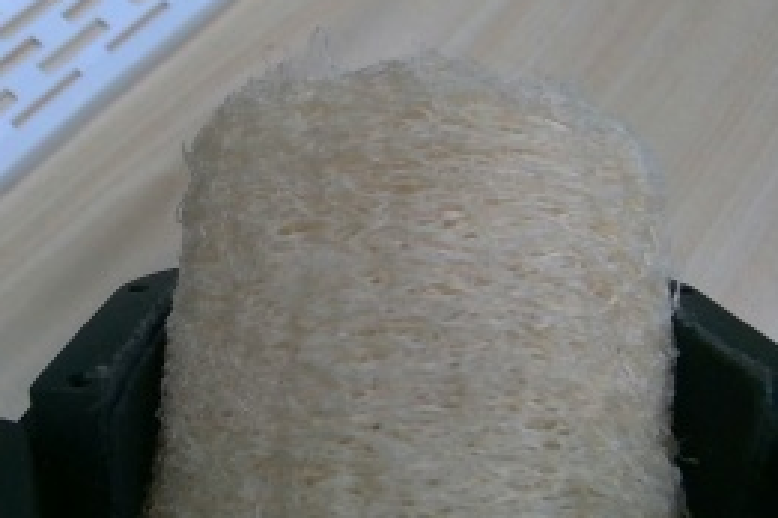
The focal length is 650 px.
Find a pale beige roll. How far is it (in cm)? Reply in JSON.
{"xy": [418, 474], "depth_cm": 6.0}
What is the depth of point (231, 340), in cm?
7.0
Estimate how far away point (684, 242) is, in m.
0.156
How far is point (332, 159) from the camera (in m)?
0.070
